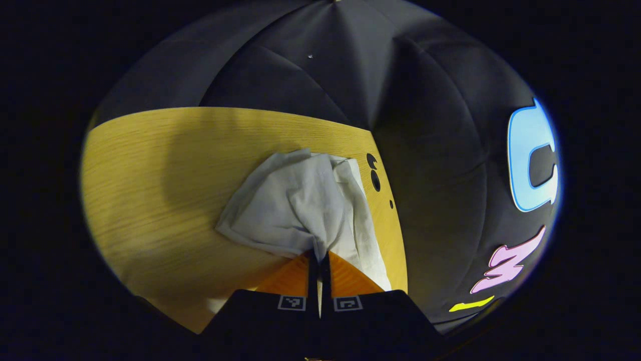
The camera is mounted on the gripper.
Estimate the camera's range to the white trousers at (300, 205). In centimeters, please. 13.6
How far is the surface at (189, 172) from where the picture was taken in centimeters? 8.1
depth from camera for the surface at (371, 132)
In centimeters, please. 46.5
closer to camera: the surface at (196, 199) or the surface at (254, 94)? surface at (196, 199)
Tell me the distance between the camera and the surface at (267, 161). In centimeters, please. 13.1
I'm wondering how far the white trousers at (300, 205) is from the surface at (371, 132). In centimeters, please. 42.8
